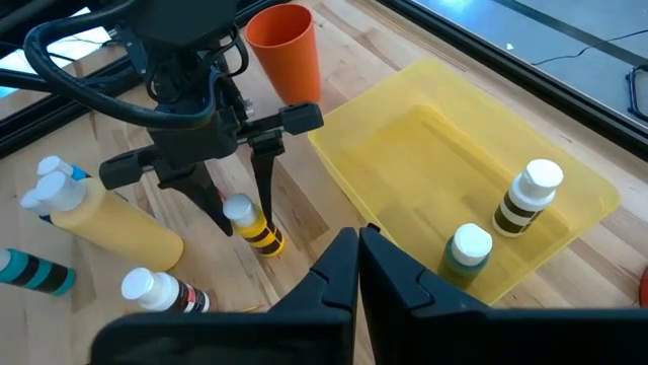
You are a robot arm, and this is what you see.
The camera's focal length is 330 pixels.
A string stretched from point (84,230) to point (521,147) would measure 43.0 cm.
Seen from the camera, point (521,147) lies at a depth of 34.7 cm.
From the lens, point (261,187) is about 29.4 cm away.
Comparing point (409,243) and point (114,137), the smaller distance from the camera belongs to point (409,243).
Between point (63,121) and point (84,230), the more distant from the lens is point (63,121).
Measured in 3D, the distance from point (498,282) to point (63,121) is 70.8 cm.
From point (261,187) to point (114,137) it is 38.1 cm.
